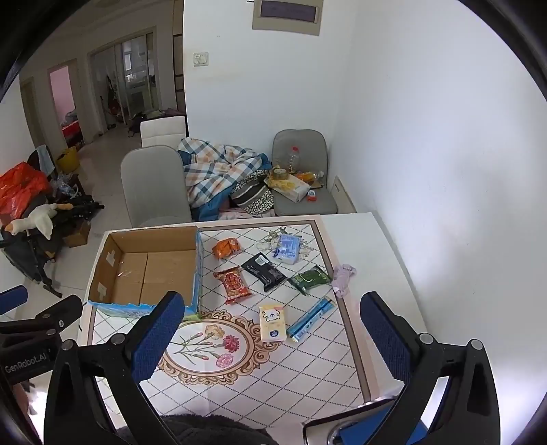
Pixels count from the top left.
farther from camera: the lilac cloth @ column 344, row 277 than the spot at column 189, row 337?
Yes.
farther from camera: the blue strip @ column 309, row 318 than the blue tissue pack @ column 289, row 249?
No.
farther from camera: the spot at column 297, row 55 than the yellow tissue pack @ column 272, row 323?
Yes.
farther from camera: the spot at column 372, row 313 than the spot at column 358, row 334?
No.
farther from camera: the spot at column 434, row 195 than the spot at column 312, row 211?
No.
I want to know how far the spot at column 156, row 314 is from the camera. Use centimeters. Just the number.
8.0
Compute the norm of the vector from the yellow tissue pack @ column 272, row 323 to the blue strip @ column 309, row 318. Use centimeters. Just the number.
10.7
